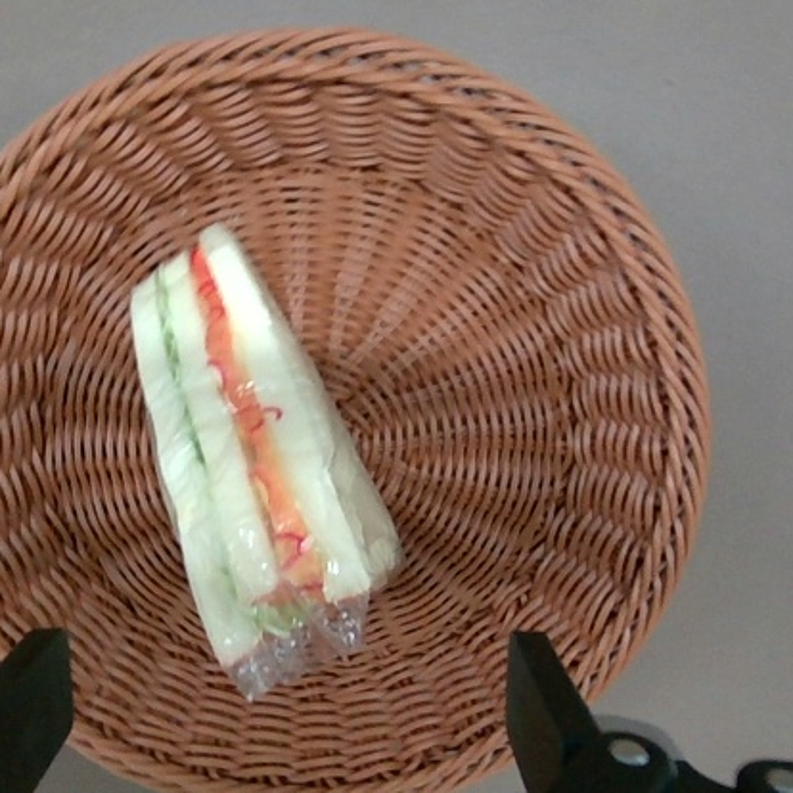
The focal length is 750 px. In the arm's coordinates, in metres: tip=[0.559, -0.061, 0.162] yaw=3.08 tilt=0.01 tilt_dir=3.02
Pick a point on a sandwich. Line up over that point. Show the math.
Sandwich: pixel (251, 458)
Spot straight below the gripper: (302, 577)
Gap right in the image ~ -0.016 m
Gap up in the image ~ 0.027 m
Image right, in the arm's axes = (cos(yaw), sin(yaw)) = (cos(3.08), sin(3.08)) = (-0.998, 0.062)
Image up, in the arm's axes = (-sin(yaw), cos(yaw)) = (-0.062, -0.998)
Move = gap right * image right + gap up * image up = -0.016 * (-0.998, 0.062) + 0.027 * (-0.062, -0.998) = (0.014, -0.028) m
Target = tip + move = (0.559, -0.061) + (0.014, -0.028) = (0.573, -0.089) m
Length of the move = sqrt(0.014**2 + (-0.028)**2) = 0.031 m
Lined up to begin with (within 0.02 m)? 0.031 >= 0.02, so no
